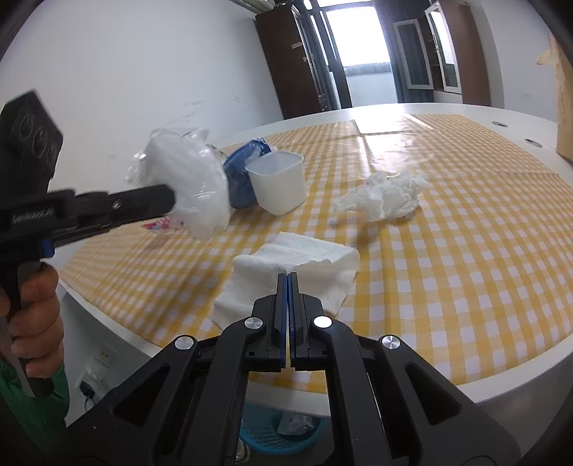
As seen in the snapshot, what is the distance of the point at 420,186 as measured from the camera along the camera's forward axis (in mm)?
200

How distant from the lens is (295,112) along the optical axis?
2.262 meters

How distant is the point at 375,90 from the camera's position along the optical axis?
281.6cm

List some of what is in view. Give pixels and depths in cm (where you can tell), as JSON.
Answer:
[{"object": "folded white paper towel", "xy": [297, 265]}, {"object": "blue wrapper", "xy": [238, 175], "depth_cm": 26.9}, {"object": "crumpled white tissue", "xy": [384, 195], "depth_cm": 19.7}, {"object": "white cup", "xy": [278, 186], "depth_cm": 25.3}, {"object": "bag", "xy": [186, 183], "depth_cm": 13.8}, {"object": "blue basket", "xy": [273, 435]}]

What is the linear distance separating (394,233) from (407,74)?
3377 mm

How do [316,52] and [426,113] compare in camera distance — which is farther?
[316,52]

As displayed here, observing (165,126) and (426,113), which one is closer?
(426,113)

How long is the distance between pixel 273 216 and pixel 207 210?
0.434 ft

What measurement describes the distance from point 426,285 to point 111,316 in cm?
33.2

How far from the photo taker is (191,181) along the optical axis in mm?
140

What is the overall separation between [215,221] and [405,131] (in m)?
0.520

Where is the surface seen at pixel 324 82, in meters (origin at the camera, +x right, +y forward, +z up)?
(0.565, 2.568, 2.035)

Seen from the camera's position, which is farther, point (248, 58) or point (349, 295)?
point (248, 58)

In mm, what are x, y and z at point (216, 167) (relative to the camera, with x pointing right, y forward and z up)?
(-50, 154, 45)

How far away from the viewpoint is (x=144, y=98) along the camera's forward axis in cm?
73.7

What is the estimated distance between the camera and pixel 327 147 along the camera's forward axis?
0.471m

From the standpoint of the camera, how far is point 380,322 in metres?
0.127

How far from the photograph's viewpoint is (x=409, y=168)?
0.291 metres
